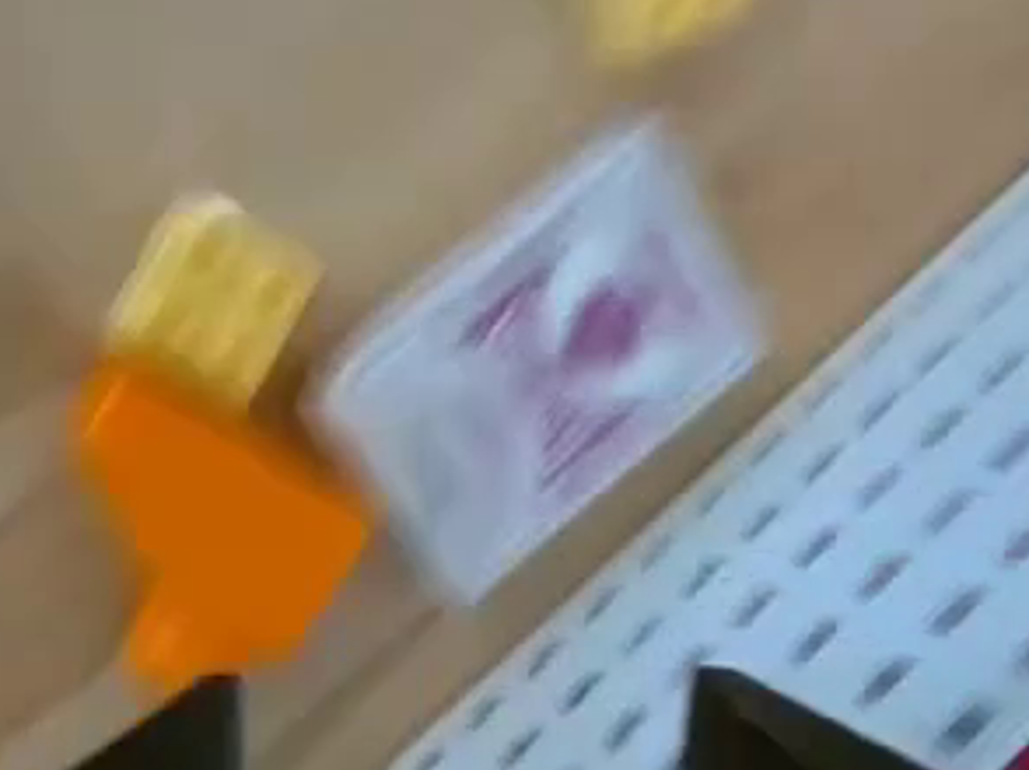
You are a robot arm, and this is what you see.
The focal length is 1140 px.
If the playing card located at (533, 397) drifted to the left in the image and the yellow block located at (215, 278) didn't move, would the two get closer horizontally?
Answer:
Yes.
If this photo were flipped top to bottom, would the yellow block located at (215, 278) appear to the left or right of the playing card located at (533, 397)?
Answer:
Left.
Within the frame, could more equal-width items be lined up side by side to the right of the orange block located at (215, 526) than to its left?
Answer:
Yes.
